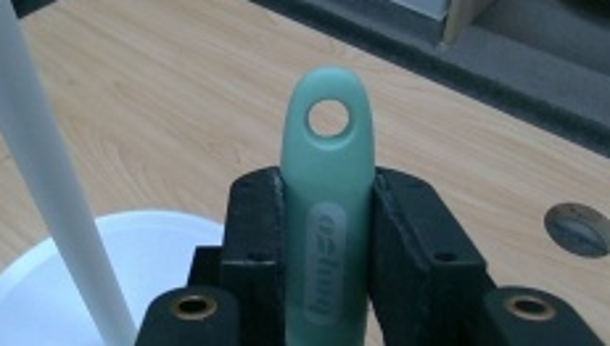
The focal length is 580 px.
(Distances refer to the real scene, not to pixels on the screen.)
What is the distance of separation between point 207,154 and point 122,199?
0.247ft

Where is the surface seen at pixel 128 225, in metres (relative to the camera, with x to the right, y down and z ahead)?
(-0.121, 0.036, 0.387)

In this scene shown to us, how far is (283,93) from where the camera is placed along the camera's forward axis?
0.508 meters

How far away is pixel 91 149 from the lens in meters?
0.452

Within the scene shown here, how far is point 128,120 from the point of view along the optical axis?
478 mm

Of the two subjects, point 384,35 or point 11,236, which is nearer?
point 11,236

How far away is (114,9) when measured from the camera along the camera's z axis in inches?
23.36

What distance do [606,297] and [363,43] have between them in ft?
4.358

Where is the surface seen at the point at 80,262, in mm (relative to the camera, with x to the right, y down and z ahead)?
(-100, 40, 250)

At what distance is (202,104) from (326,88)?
16.18 inches

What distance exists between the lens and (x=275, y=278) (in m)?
0.076

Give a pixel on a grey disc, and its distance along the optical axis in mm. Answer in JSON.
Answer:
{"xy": [576, 228], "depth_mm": 431}

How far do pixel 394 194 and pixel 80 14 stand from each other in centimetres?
57.4

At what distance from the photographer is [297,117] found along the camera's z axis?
0.329 feet

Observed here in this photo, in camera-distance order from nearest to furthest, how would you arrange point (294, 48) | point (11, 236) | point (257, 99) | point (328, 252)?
point (328, 252) → point (11, 236) → point (257, 99) → point (294, 48)

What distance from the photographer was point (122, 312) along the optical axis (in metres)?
0.294

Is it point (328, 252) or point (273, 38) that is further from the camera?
point (273, 38)

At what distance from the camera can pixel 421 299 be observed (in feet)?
0.252
